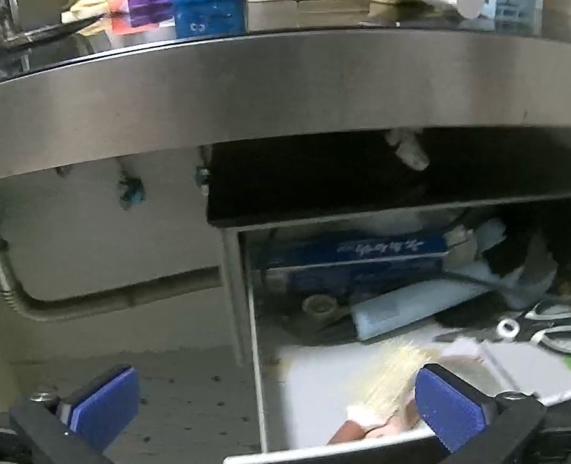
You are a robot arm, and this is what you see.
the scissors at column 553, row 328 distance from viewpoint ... 464 mm
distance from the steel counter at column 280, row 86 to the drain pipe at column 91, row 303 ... 572 mm
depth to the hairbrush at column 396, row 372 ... 436 mm
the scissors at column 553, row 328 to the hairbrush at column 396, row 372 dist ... 201 mm
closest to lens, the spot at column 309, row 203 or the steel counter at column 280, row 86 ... the steel counter at column 280, row 86
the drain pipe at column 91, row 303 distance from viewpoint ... 728 mm
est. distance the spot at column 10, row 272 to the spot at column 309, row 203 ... 496 mm
